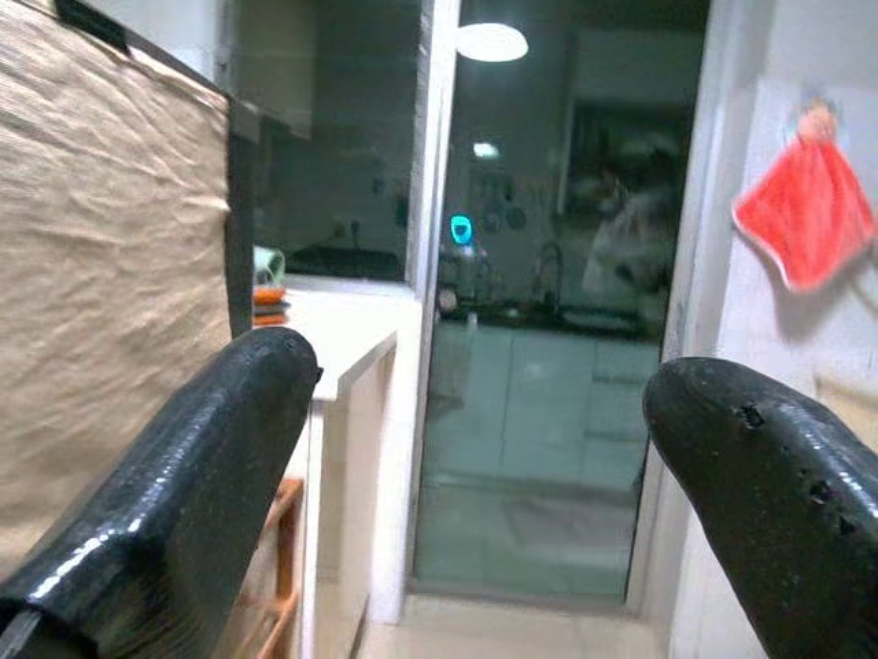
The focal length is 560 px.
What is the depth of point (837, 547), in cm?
6.1
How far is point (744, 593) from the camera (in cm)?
7.7
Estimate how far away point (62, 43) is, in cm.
33.5
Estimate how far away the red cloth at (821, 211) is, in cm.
97.1
